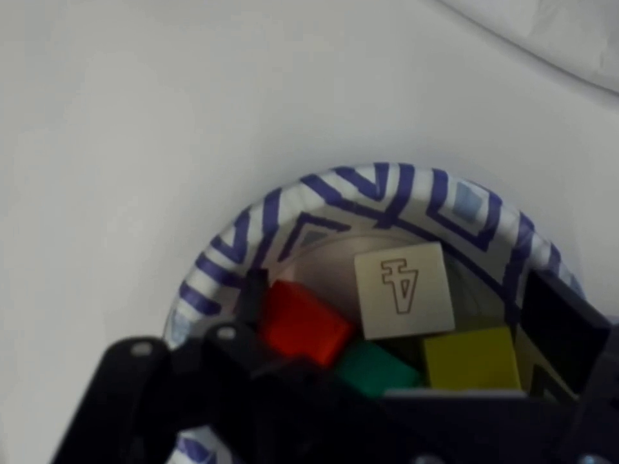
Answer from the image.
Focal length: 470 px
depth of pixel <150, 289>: 0.204 metres
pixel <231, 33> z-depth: 0.201 metres
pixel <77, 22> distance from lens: 0.199 metres
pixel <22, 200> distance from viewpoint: 0.200 metres
